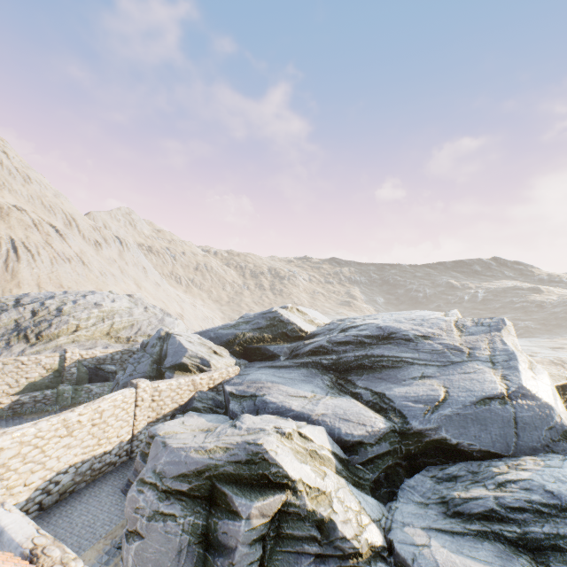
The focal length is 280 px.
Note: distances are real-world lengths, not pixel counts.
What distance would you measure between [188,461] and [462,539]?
722 centimetres

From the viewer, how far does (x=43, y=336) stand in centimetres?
2153

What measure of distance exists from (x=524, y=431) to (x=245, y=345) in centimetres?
1575

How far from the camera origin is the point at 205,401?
15.0 metres

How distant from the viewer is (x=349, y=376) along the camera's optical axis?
14.8 meters

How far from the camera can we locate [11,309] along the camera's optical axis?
76.3 feet

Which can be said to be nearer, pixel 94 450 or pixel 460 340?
pixel 94 450

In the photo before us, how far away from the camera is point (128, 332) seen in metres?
25.7

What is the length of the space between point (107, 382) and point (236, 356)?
875cm

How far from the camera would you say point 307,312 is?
26953mm

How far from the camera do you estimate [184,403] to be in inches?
576

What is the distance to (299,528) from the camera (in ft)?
23.5

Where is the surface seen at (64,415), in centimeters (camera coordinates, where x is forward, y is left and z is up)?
(977, 755, -456)

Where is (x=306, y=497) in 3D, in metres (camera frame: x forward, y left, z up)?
(7.39, -0.59, -5.57)

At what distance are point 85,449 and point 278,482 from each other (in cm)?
785

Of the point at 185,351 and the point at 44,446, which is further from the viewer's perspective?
the point at 185,351

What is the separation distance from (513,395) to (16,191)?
91644mm

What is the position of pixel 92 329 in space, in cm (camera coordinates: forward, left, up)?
(2388, 1608, -384)

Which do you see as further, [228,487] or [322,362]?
[322,362]

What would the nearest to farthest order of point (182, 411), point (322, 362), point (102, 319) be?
point (182, 411) < point (322, 362) < point (102, 319)

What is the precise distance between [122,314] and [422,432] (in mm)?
26712

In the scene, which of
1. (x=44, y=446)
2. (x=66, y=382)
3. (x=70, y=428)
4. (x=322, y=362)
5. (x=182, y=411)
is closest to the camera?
(x=44, y=446)

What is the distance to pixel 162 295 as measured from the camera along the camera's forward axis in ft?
262
